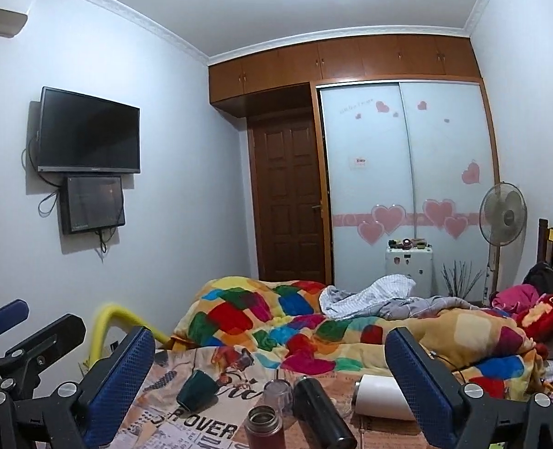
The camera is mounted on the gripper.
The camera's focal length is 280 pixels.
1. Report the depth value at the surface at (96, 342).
1.21 metres from the camera.
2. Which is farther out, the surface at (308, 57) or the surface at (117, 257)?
That would be the surface at (308, 57).
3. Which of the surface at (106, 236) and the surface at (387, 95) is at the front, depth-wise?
The nearer one is the surface at (106, 236).
